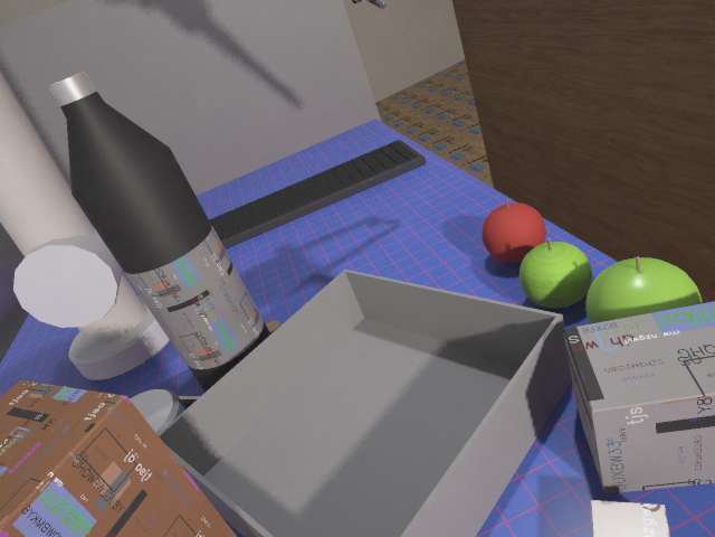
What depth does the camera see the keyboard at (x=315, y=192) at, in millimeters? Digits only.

866

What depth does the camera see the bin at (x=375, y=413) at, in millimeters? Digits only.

433

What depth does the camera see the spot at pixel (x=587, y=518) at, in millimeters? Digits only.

311

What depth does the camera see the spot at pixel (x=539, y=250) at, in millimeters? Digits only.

457

